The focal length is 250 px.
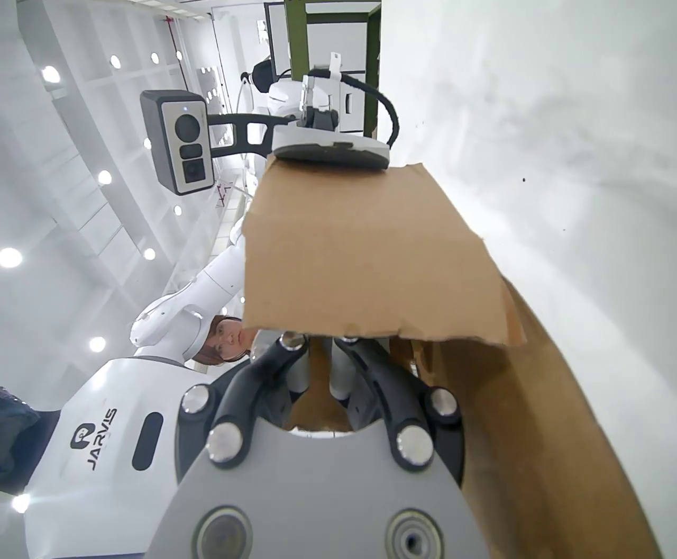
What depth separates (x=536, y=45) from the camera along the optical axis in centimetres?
17.1

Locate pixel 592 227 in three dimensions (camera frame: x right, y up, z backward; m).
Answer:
(0.180, 0.028, -0.160)

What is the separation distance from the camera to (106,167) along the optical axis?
12.648ft

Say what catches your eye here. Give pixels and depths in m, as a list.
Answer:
- white table (555,132): 0.174 m
- carton (365,250): 0.075 m

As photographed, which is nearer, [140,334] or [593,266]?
[593,266]

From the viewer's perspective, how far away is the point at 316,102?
0.21m

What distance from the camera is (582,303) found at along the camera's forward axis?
0.574 feet

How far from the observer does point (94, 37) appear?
3.37m

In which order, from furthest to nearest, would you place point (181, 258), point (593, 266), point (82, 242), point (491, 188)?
point (181, 258) > point (82, 242) > point (491, 188) > point (593, 266)

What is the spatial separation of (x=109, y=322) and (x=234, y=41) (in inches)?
226.88

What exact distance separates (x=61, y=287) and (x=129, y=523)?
4.71 m

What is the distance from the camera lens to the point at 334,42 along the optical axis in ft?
2.75

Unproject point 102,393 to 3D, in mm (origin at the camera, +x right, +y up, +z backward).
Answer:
(-328, -180, -334)

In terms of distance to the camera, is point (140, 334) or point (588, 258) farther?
point (140, 334)

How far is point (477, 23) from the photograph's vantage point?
22.0 cm

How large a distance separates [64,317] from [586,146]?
5122 millimetres

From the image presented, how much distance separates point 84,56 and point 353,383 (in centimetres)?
580.7

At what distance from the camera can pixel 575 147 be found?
0.531 ft
